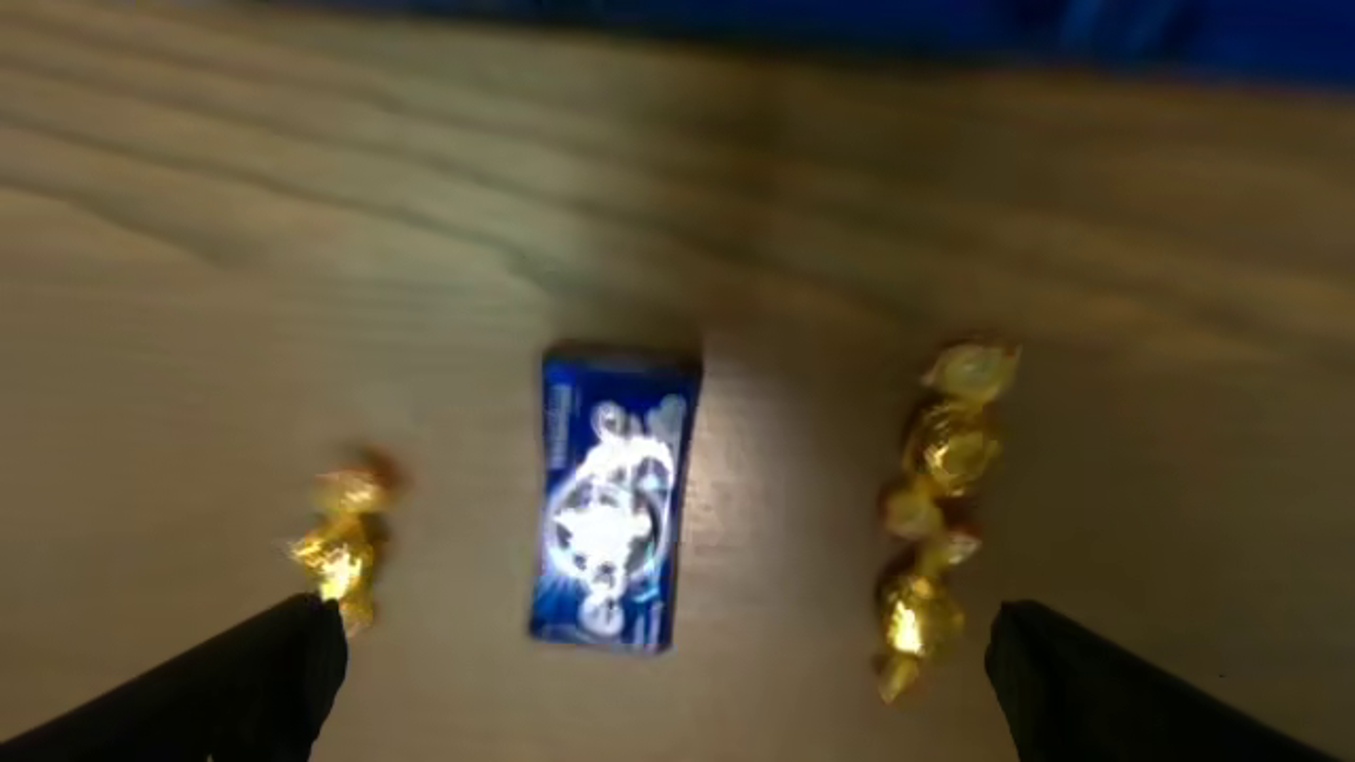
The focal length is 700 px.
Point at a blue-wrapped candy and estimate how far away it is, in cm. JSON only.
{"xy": [615, 525], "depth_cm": 17.4}
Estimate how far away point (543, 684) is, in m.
0.220
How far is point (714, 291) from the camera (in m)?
0.192
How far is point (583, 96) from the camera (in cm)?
18.1
